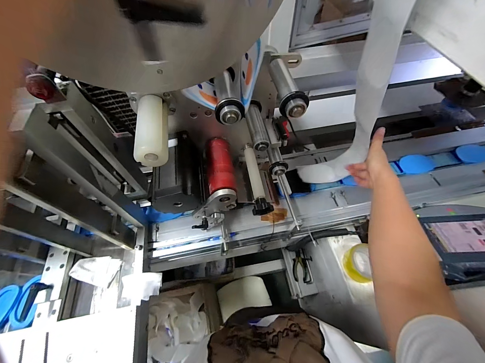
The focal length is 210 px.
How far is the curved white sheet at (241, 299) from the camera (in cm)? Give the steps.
Edge pixels: (219, 306), (266, 289)
True span ≈ 26.4 cm
Span in the image = sqrt((266 - 219)^2 + (306 - 289)^2) = 50 px
Depth = focal length * true span / span in the image = 210 * 26.4 / 50 = 110.9 cm
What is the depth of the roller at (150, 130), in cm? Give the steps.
Edge pixels: (150, 94), (150, 167)
True span ≈ 12.2 cm
Span in the image = 167 - 94 = 73 px
Depth = focal length * true span / span in the image = 210 * 12.2 / 73 = 35.1 cm
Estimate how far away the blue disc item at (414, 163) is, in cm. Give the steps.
Edge pixels: (399, 165), (433, 162)
True span ≈ 11.1 cm
Span in the image = sqrt((433 - 399)^2 + (165 - 162)^2) = 34 px
Depth = focal length * true span / span in the image = 210 * 11.1 / 34 = 68.6 cm
